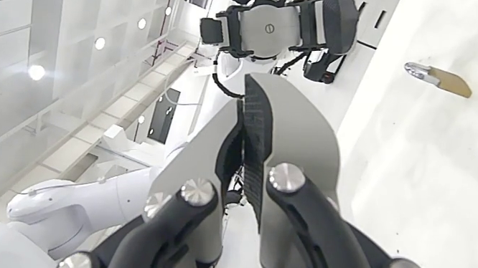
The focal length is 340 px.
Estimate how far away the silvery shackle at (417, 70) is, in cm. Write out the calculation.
Actual span ≈ 3.6 cm
Edges: (405, 65), (438, 78)
Span in the image = √((438 − 405)² + (78 − 65)²) = 35 px
Depth = focal length × actual span / span in the image = 340 × 3.6 / 35 = 35.0 cm
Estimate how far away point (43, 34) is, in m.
4.15
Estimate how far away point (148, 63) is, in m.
6.66
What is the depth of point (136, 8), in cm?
562.2
